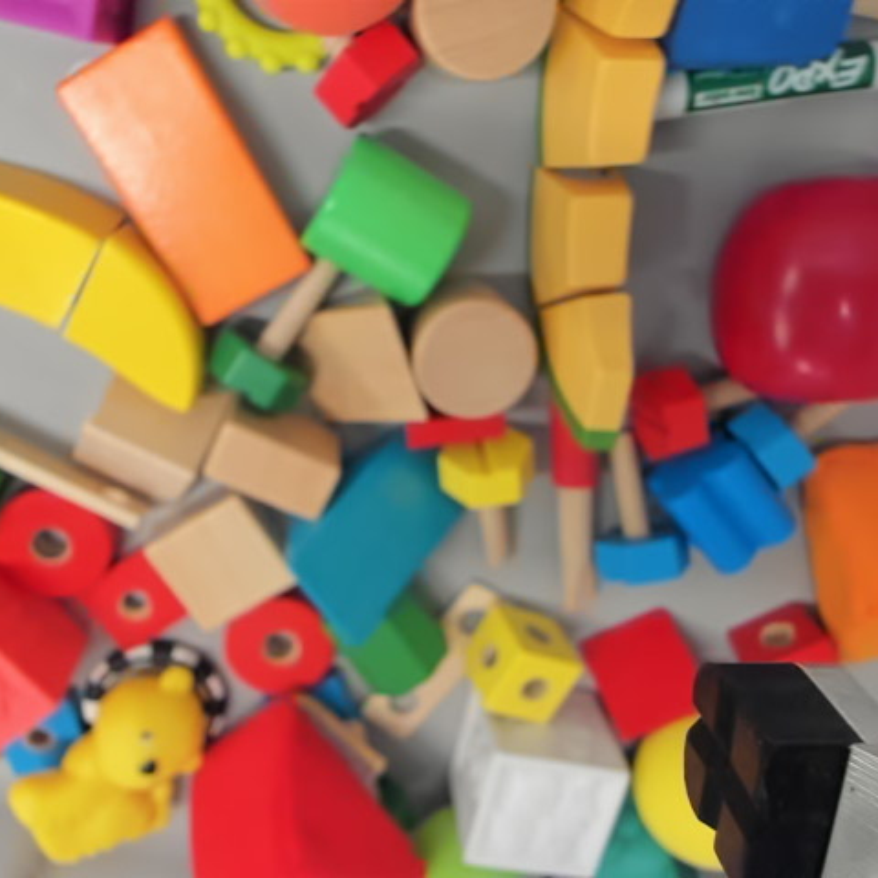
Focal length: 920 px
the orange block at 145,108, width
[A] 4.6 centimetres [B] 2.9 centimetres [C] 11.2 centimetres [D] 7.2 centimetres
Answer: A
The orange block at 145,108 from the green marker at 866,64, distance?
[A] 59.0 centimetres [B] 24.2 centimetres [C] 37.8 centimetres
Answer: B
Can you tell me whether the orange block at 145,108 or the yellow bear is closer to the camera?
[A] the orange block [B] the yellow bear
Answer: A
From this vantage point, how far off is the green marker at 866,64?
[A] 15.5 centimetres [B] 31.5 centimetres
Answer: B
